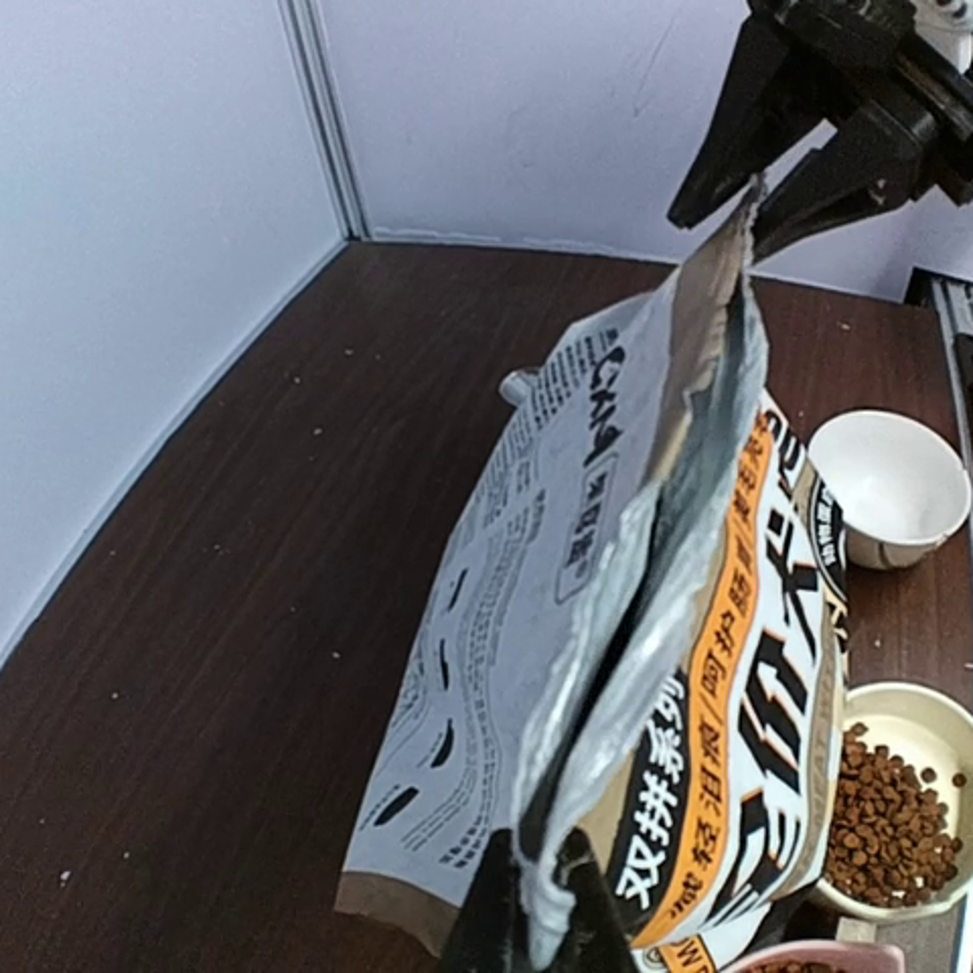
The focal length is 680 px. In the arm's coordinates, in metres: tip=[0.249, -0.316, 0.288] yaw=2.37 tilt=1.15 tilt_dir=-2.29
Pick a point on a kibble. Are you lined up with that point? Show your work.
Kibble: at (892, 850)
Spot straight below the gripper: (595, 964)
Gap right in the picture ≈ 0.153 m
Gap up in the picture ≈ 0.037 m
Picture right, in the arm's axes = (cos(yaw), sin(yaw)) = (cos(2.37), sin(2.37)) = (-0.717, 0.697)
Picture up, in the arm's axes = (-sin(yaw), cos(yaw)) = (-0.697, -0.717)
Move = gap right * picture right + gap up * picture up = 0.153 * (-0.717, 0.697) + 0.037 * (-0.697, -0.717) = (-0.135, 0.080) m
Target = tip + move = (0.249, -0.316) + (-0.135, 0.080) = (0.114, -0.236) m
Distance to move = sqrt((-0.135)^2 + 0.080^2) = 0.157 m
Lined up (within 0.02 m)? 0.157 >= 0.02, so no
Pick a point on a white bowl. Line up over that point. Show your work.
White bowl: at (899, 481)
Spot straight below the gripper: (595, 964)
Gap right in the picture ≈ 0.233 m
Gap up in the picture ≈ 0.288 m
Picture right, in the arm's axes = (cos(yaw), sin(yaw)) = (cos(2.37), sin(2.37)) = (-0.717, 0.697)
Picture up, in the arm's axes = (-sin(yaw), cos(yaw)) = (-0.697, -0.717)
Move = gap right * picture right + gap up * picture up = 0.233 * (-0.717, 0.697) + 0.288 * (-0.697, -0.717) = (-0.368, -0.044) m
Target = tip + move = (0.249, -0.316) + (-0.368, -0.044) = (-0.119, -0.360) m
Distance to move = sqrt((-0.368)^2 + (-0.044)^2) = 0.371 m
Lined up already (within 0.02 m)? 0.371 >= 0.02, so no
